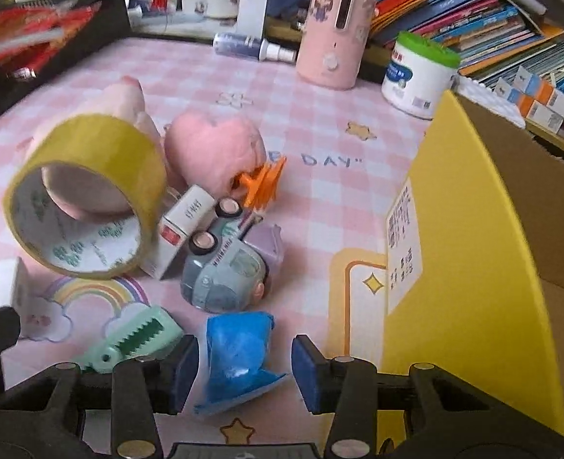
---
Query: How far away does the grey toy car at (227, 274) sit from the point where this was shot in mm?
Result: Roughly 176 millimetres
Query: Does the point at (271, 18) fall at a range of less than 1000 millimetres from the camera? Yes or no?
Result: Yes
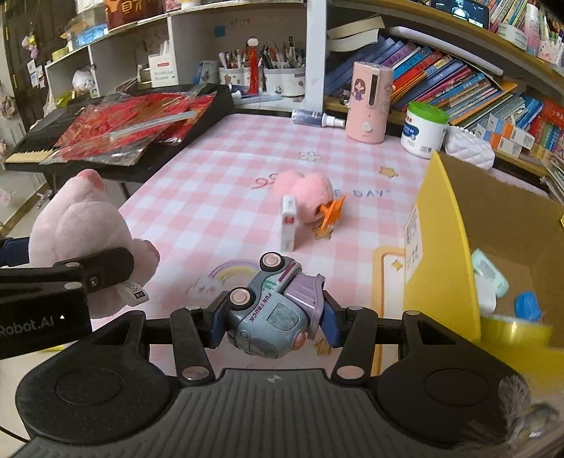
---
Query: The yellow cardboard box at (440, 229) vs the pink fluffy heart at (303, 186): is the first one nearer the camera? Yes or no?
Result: Yes
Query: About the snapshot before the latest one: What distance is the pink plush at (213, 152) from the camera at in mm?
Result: Roughly 227 millimetres
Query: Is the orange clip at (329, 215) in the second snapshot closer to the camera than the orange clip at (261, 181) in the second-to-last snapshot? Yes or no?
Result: No
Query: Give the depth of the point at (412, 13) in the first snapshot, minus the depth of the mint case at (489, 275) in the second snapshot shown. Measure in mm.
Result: 278 millimetres
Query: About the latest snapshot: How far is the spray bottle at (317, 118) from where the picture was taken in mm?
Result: Roughly 540 millimetres
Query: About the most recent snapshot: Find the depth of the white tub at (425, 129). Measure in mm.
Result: Roughly 427 millimetres
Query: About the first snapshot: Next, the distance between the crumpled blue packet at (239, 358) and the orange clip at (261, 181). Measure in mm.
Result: Roughly 117 millimetres
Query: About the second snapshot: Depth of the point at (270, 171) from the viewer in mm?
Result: Roughly 418 millimetres
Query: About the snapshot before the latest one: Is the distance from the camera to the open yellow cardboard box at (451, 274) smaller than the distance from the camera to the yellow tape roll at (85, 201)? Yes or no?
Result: Yes
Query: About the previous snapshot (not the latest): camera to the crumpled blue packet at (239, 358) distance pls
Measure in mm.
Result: Roughly 154 millimetres
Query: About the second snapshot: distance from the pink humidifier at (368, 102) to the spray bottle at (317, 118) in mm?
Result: Roughly 132 millimetres
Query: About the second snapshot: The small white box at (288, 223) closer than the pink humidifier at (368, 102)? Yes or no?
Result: Yes
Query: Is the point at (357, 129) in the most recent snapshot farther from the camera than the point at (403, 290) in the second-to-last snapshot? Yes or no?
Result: Yes
